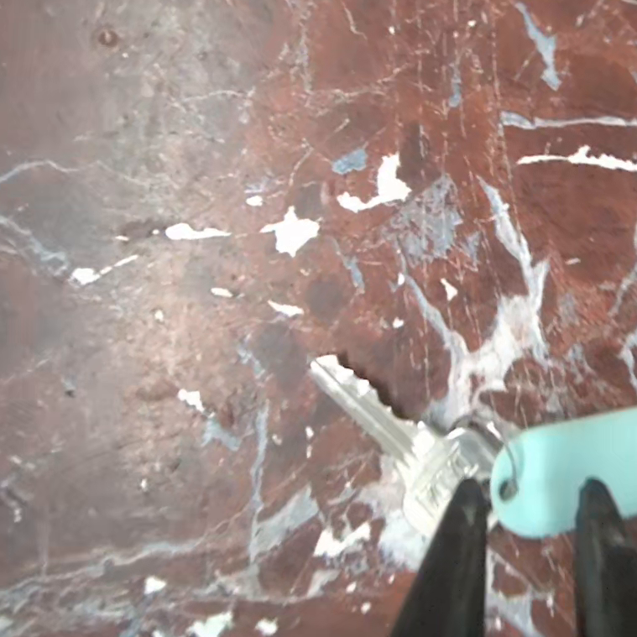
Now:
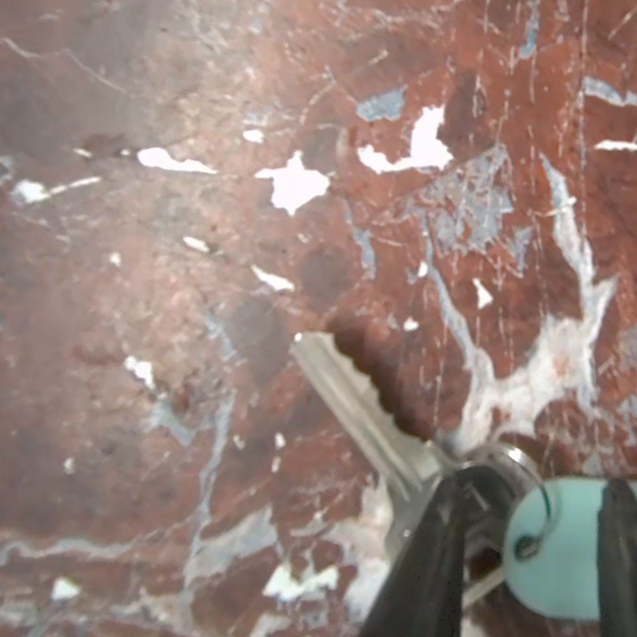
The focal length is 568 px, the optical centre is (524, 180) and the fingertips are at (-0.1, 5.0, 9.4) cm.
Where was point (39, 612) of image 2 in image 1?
[136, 607]
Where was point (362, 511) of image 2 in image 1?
[382, 474]
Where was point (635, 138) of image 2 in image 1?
[546, 151]
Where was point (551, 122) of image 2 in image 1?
[481, 150]
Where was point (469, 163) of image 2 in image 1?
[424, 192]
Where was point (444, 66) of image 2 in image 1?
[394, 123]
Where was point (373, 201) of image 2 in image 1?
[354, 234]
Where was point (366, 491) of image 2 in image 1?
[382, 458]
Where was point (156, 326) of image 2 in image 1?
[198, 362]
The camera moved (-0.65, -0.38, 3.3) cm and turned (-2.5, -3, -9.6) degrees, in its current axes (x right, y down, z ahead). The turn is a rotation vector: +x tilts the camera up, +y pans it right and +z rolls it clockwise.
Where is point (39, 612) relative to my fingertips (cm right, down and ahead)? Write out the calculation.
Same point in image 1: (136, 607)
Lens distortion: small
Corrected for the turn = (136, 607) rotated by (2.5, 3, 9.6) degrees = (129, 493)
Disparity in y = 493 - 612 = -119 px
Pixels from centre = 493 - 180 = 313 px
Depth = (focal length × move down - pixels from centre × move ahead) / disparity = (568 × (-0.38) - 313 × 3.3) / (-119) = (-215.84 - 1032.9) / (-119) = -1248.74 / (-119) = 10.5 cm
Right of the camera ≈ -9.0 cm
Down from the camera ≈ 7.5 cm
Offset = (right, down, depth) - fingertips = (-9.0, 7.5, 10.5) - (-0.1, 5.0, 9.4) = (-8.9, 2.5, 1.1) cm
Between the fingers? no
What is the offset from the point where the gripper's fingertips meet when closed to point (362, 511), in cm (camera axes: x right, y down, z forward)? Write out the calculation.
Same point in image 1: (382, 474)
Lens distortion: small
Corrected for the turn = (382, 474) rotated by (2.5, 3, 9.6) degrees = (372, 415)
Disparity in y = 415 - 511 = -96 px
Pixels from centre = 415 - 180 = 235 px
Depth = (focal length × move down - pixels from centre × move ahead) / disparity = (568 × (-0.38) - 235 × 3.3) / (-96) = (-215.84 - 775.5) / (-96) = -991.34 / (-96) = 10.3 cm
Right of the camera ≈ -2.9 cm
Down from the camera ≈ 5.6 cm
Offset = (right, down, depth) - fingertips = (-2.9, 5.6, 10.3) - (-0.1, 5.0, 9.4) = (-2.8, 0.6, 0.9) cm
Between the fingers? maybe
